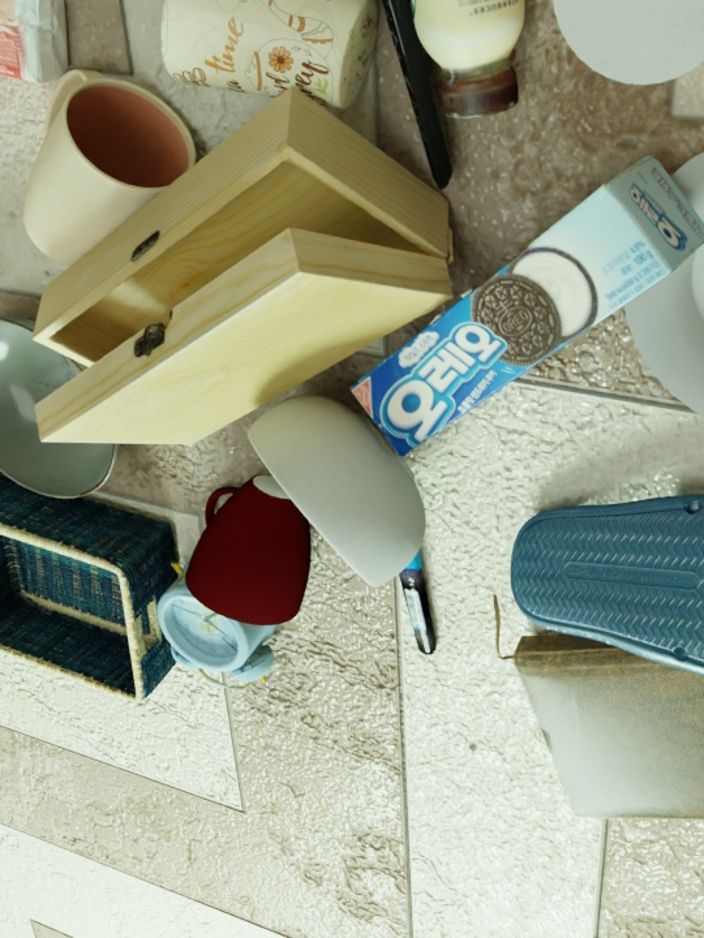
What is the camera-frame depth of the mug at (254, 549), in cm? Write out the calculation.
Edges: (259, 474), (258, 625)
Real span parallel to the image plane ≈ 10.9 cm
Span in the image = √((259 − 258)² + (625 − 474)²) = 151 px
Focal length ≈ 1200 px
Distance from the camera = focal length × real span / span in the image = 1200 × 10.9 / 151 = 86.6 cm
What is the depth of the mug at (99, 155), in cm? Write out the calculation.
Edges: (24, 228), (173, 108)
Real span parallel to the image plane ≈ 12.0 cm
Span in the image = √((173 − 24)² + (228 − 108)²) = 191 px
Distance from the camera = focal length × real span / span in the image = 1200 × 12.0 / 191 = 75.4 cm
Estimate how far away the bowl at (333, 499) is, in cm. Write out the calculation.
Edges: (276, 404), (416, 556)
Real span parallel to the image plane ≈ 13.2 cm
Span in the image = √((416 − 276)² + (556 − 404)²) = 207 px
Distance from the camera = focal length × real span / span in the image = 1200 × 13.2 / 207 = 76.5 cm
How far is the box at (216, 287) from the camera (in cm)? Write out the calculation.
Edges: (46, 441), (396, 160)
Real span parallel to the image plane ≈ 26.6 cm
Span in the image = √((396 − 46)² + (441 − 160)²) = 449 px
Distance from the camera = focal length × real span / span in the image = 1200 × 26.6 / 449 = 71.1 cm
